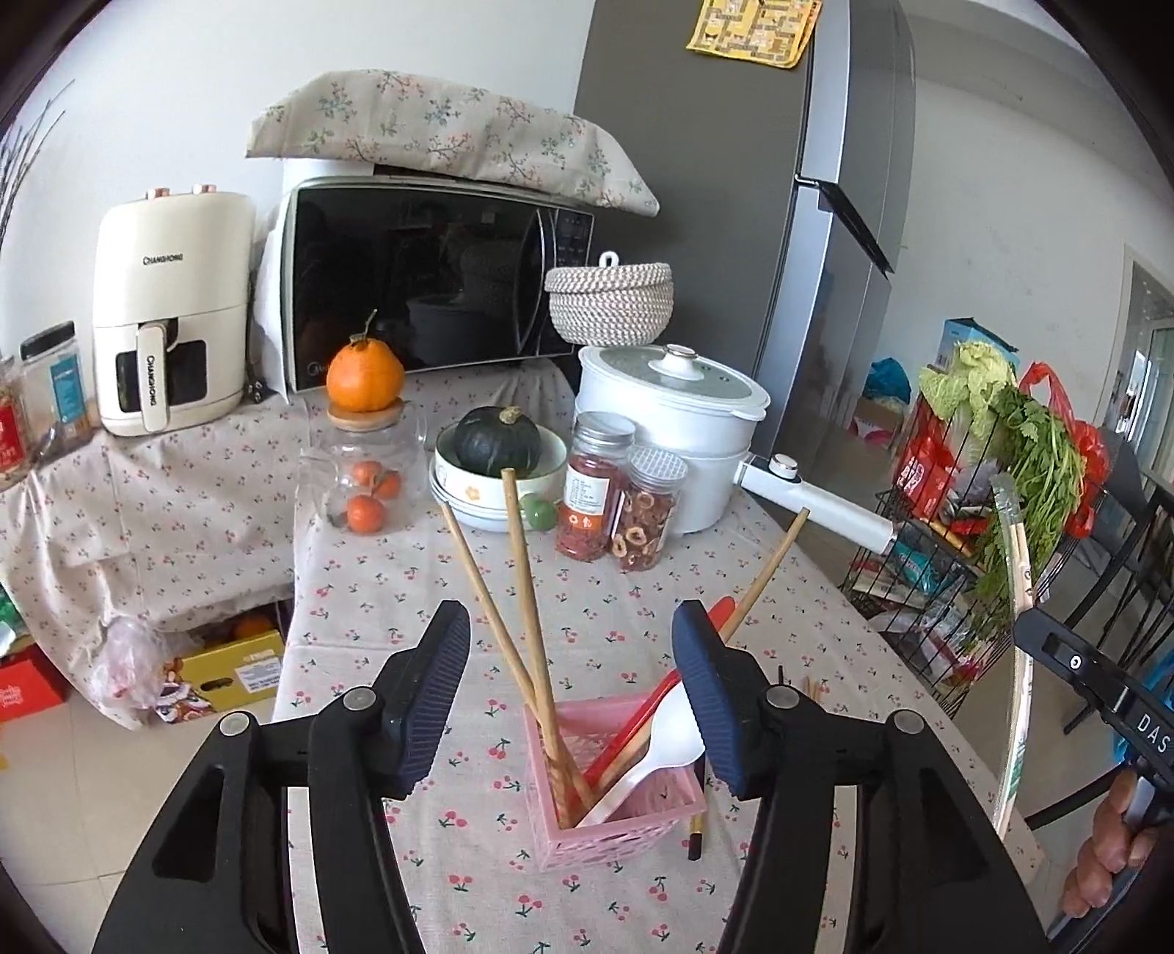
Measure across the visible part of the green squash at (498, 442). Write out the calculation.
Physical size ≈ 9.9 cm
Edge pixels: (453, 442), (542, 442)
Size in the image = 542 - 453 = 89 px
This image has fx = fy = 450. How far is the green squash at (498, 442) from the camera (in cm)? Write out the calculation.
Distance from the camera = focal length · physical size / size in the image = 450 · 9.9 / 89 = 50.1 cm
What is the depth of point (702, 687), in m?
0.080
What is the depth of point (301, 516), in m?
0.480
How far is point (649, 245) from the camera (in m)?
0.758
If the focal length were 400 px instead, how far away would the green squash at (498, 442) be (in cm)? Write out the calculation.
Distance from the camera = focal length · physical size / size in the image = 400 · 9.9 / 89 = 44.5 cm
